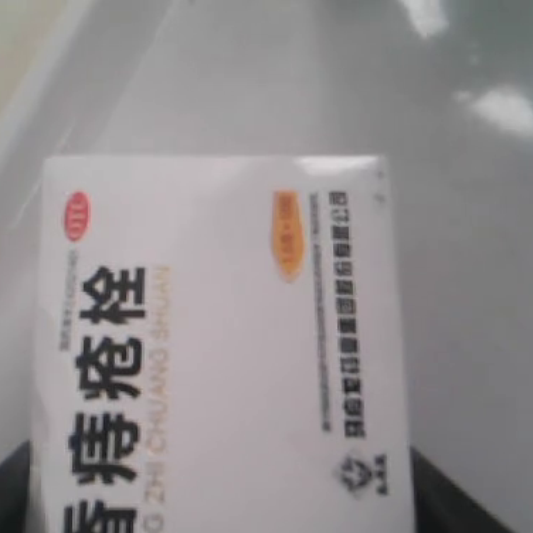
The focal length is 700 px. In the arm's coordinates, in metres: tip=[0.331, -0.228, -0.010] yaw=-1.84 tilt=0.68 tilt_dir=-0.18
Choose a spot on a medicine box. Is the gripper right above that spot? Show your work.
Medicine box: pixel (223, 427)
Going straight down, the gripper lands at: (229, 494)
Gap right in the image ≈ 0.001 m
Gap up in the image ≈ 0.008 m
Image right, in the arm's axes = (cos(yaw), sin(yaw)) = (cos(-1.84), sin(-1.84)) = (-0.266, -0.964)
Image up, in the arm's axes = (-sin(yaw), cos(yaw)) = (0.964, -0.266)
Move = gap right × image right + gap up × image up = 0.001 × (-0.266, -0.964) + 0.008 × (0.964, -0.266) = (0.007, -0.003) m
Goal = tip + move = (0.331, -0.228) + (0.007, -0.003) = (0.338, -0.231) m
Distance to move = √(0.007² + (-0.003)²) = 0.008 m
Lined up (within 0.02 m)? 0.008 < 0.02, so yes
